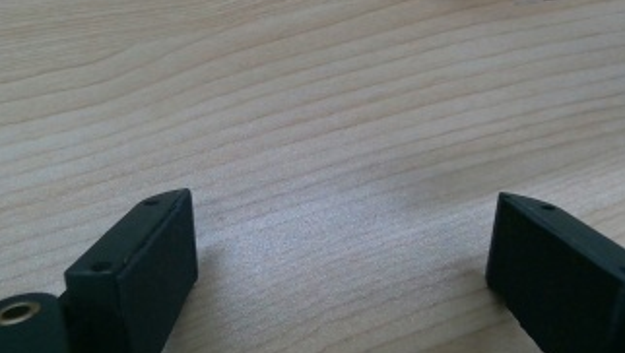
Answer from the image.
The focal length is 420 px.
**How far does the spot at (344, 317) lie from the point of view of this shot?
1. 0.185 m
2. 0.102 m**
2.

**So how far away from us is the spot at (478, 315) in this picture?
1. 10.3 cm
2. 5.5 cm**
1.

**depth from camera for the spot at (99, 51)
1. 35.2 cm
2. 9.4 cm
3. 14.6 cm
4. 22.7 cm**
3.

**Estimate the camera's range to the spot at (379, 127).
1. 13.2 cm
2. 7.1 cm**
1.

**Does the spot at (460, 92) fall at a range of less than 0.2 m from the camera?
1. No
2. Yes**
2.

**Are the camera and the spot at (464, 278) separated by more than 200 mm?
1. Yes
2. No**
2.

